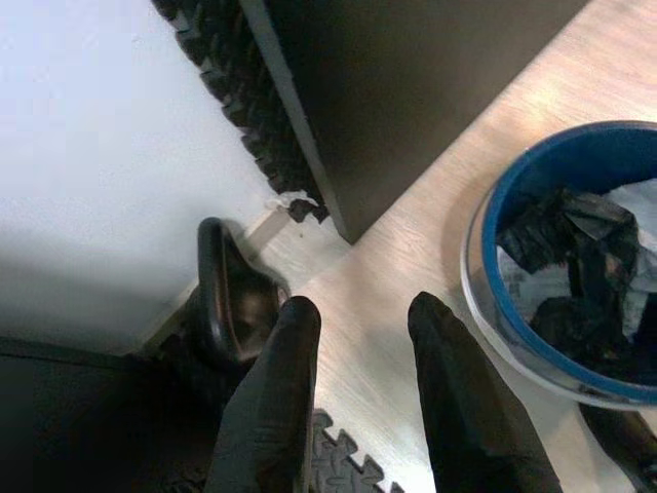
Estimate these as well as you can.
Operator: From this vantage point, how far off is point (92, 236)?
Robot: approx. 49.4 cm
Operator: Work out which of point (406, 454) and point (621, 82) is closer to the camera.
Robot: point (406, 454)
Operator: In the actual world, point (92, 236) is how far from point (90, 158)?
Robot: approx. 11.1 cm
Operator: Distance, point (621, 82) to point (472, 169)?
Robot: approx. 31.4 cm
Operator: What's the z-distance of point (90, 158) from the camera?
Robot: approx. 42.5 cm
